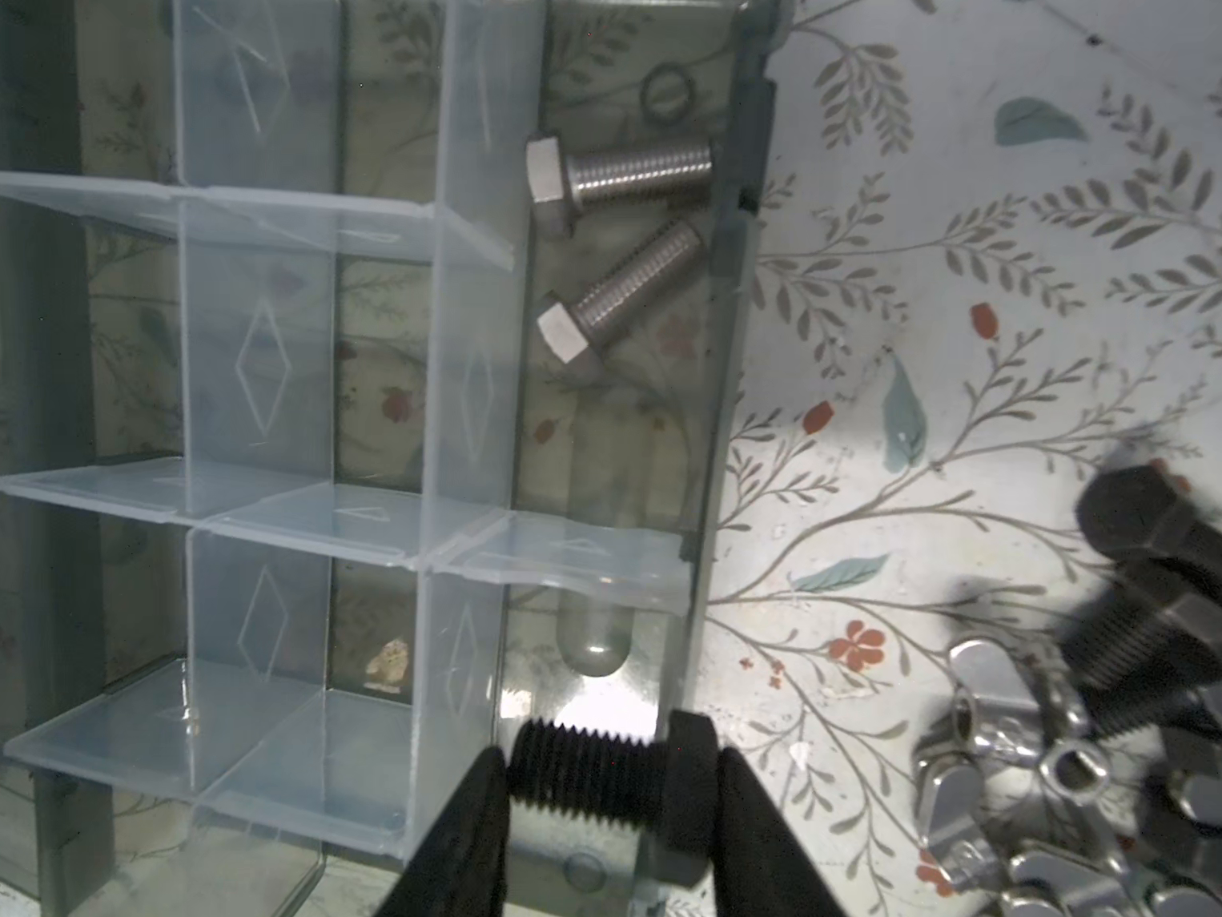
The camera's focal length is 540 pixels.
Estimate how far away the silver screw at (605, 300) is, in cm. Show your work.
Physical span ≈ 4.9 cm
Edge pixels: (556, 355), (680, 219)
Span in the image = √((680 - 556)² + (355 - 219)²) = 184 px
Distance = focal length · physical span / span in the image = 540 · 4.9 / 184 = 14.4 cm
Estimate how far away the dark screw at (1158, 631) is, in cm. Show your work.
Physical span ≈ 2.9 cm
Edge pixels: (1120, 679), (1195, 587)
Span in the image = √((1195 - 1120)² + (679 - 587)²) = 119 px
Distance = focal length · physical span / span in the image = 540 · 2.9 / 119 = 13.2 cm
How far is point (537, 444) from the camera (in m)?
0.18
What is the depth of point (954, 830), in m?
0.16
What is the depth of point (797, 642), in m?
0.17
